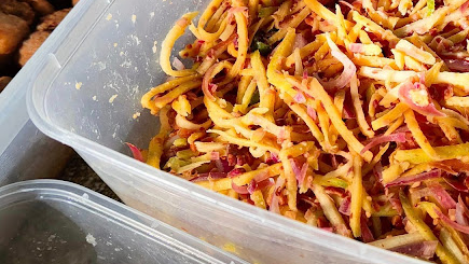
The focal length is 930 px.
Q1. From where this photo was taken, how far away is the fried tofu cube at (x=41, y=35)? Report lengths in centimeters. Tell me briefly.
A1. From the lens, the fried tofu cube at (x=41, y=35) is about 37.2 cm away.

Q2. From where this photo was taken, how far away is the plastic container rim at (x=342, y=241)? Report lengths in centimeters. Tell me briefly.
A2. From the lens, the plastic container rim at (x=342, y=241) is about 27.4 cm away.

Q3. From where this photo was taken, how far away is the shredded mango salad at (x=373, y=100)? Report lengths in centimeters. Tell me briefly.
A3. From the lens, the shredded mango salad at (x=373, y=100) is about 32.8 cm away.

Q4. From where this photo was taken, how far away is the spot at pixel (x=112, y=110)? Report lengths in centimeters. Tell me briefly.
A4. From the lens, the spot at pixel (x=112, y=110) is about 33.6 cm away.

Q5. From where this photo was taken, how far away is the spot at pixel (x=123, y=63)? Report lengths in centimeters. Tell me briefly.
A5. From the lens, the spot at pixel (x=123, y=63) is about 34.1 cm away.

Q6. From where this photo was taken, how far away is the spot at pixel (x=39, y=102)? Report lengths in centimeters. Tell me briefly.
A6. From the lens, the spot at pixel (x=39, y=102) is about 30.1 cm away.

